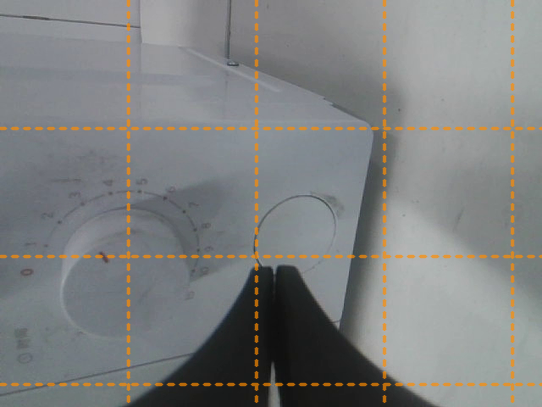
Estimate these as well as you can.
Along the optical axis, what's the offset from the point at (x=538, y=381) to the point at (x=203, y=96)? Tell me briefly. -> The point at (x=203, y=96) is 51 mm farther back.
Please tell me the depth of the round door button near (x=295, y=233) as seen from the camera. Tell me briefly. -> Looks like 165 mm.
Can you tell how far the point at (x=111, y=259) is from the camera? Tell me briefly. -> The camera is 122 mm from the point at (x=111, y=259).
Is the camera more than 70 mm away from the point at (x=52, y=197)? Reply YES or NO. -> YES
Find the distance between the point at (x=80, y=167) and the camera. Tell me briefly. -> The point at (x=80, y=167) sits about 125 mm away.
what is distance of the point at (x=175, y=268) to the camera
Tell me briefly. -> That's 130 mm.
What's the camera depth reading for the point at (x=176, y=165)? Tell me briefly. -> The point at (x=176, y=165) sits about 136 mm away.
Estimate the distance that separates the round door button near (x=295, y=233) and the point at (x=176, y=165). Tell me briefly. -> Around 55 mm.
